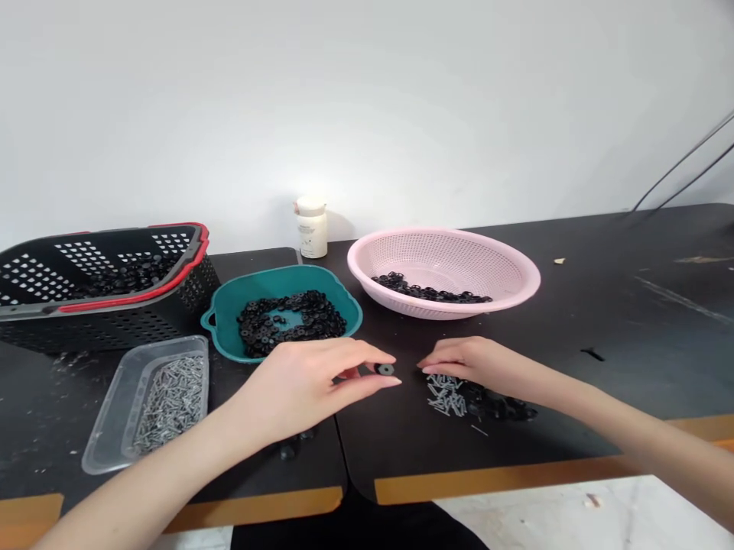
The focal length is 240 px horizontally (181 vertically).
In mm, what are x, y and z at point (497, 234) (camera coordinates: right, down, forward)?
(345, -148, 799)

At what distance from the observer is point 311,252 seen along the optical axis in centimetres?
56.8

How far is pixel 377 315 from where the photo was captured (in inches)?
17.72

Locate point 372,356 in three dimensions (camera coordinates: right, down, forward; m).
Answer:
(0.003, 0.079, 0.185)

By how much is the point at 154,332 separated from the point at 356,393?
33.6cm

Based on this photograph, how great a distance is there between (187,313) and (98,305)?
4.56 inches

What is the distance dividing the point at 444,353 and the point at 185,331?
1.205 feet

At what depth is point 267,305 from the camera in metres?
0.43

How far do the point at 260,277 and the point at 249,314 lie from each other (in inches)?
3.58

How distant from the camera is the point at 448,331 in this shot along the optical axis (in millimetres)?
457

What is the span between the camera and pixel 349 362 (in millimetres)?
171

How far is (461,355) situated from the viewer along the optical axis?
1.050ft

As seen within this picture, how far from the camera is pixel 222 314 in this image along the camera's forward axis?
34.5cm

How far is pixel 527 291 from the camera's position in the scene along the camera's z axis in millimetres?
414

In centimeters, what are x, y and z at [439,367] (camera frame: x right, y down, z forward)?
(8.5, 15.4, 34.1)

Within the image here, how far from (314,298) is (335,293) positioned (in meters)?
0.05

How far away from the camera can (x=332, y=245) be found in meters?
0.61
